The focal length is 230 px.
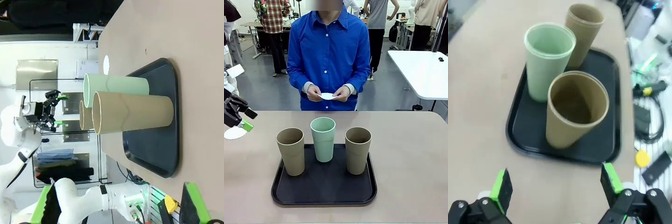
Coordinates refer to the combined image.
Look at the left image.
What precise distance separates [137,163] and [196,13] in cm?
42.8

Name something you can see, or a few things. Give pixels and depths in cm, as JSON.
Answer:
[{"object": "tray", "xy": [155, 147], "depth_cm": 54.8}]

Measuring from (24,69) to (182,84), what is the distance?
4.19 metres

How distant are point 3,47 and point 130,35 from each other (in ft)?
13.61

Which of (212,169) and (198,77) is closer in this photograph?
(212,169)

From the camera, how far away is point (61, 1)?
2.13m

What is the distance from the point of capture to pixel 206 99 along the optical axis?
1.214 ft

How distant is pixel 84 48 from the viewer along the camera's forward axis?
14.706 feet

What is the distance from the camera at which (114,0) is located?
2.38m

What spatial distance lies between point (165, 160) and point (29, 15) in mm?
2241

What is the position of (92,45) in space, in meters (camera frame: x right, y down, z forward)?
(-0.392, -1.356, 4.529)

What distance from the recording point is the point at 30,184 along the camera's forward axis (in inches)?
158.07

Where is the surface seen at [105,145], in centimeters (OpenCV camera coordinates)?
(-3.1, 15.4, 105.9)

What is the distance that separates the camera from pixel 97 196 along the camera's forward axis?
3.038 ft

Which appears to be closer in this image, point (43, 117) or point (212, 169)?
point (212, 169)

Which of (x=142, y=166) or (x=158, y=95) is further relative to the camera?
(x=142, y=166)

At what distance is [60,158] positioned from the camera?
4.10 meters

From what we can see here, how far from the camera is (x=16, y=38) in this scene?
4176 millimetres
